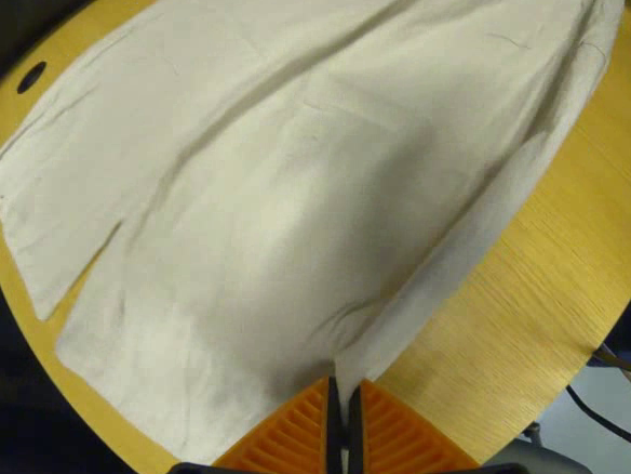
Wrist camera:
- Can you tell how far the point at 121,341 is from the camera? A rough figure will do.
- 0.20 meters
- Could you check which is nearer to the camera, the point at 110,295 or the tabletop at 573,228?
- the tabletop at 573,228
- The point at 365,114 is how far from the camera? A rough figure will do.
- 0.19 meters
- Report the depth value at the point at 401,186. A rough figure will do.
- 0.18 meters
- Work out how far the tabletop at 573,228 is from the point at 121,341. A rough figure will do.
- 0.30 meters
